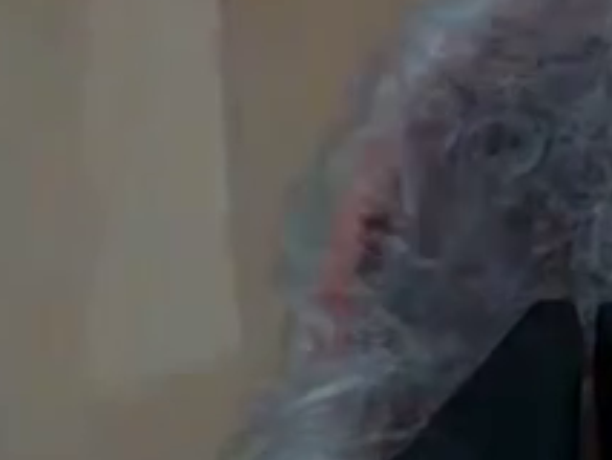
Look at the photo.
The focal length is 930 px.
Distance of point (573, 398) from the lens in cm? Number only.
7.7

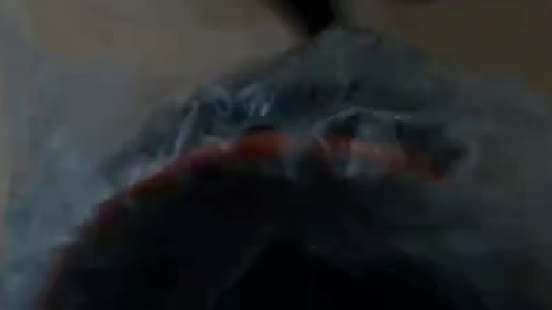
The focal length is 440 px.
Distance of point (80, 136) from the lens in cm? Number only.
16.7

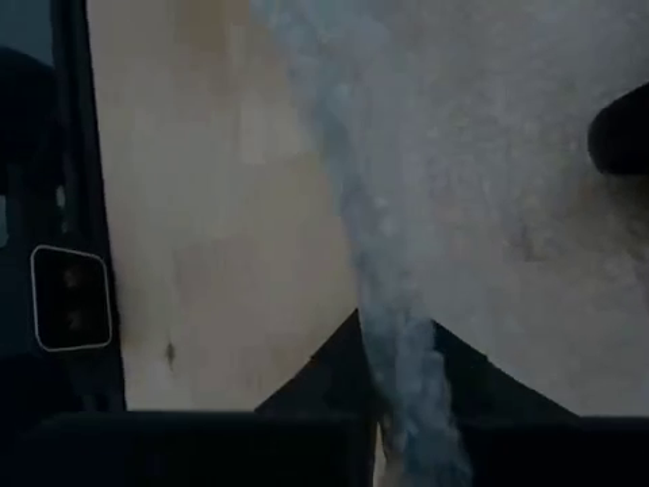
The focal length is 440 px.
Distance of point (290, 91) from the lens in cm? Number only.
23.8

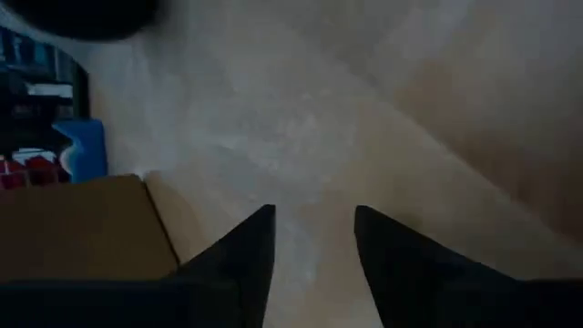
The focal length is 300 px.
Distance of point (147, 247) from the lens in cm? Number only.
29.8

